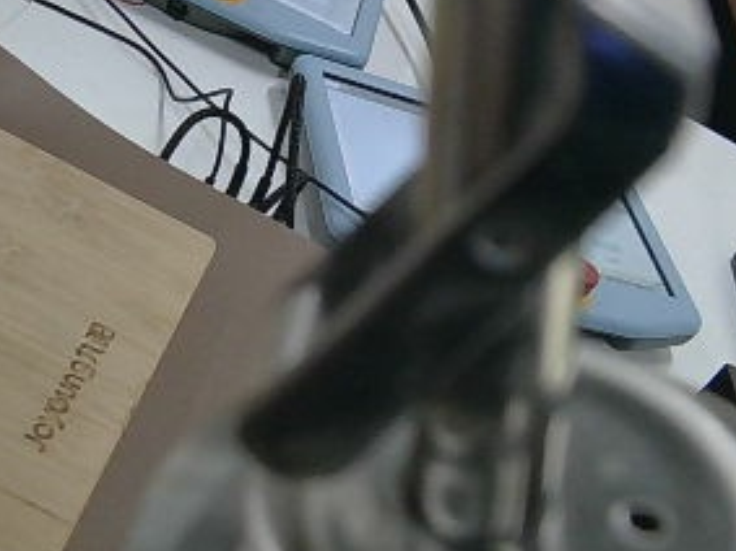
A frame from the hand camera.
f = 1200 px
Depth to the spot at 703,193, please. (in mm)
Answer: 1117 mm
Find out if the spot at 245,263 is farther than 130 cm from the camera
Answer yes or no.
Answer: No
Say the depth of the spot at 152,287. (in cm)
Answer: 48.4 cm
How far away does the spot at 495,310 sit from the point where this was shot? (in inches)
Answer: 5.2 in
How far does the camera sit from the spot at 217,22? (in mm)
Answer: 896 mm
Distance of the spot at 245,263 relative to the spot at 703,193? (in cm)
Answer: 67.9 cm
